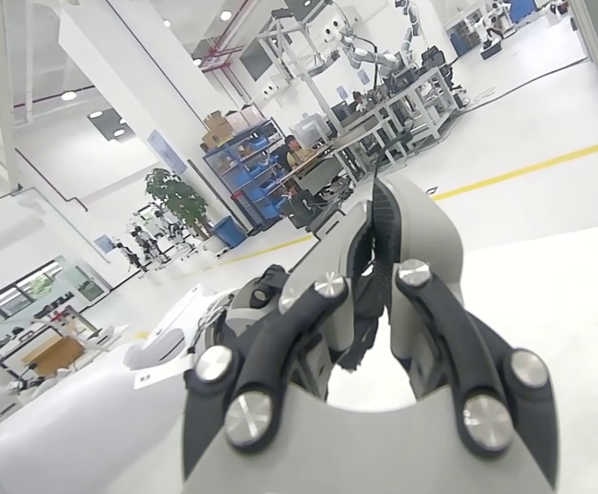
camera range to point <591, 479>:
0.242 metres
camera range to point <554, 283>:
0.384 metres
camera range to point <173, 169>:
5.419 metres
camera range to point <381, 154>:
3.823 metres
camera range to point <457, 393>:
0.062 metres
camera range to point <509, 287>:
0.438 metres
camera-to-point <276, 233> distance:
4.764 metres
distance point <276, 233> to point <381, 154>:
1.908 metres
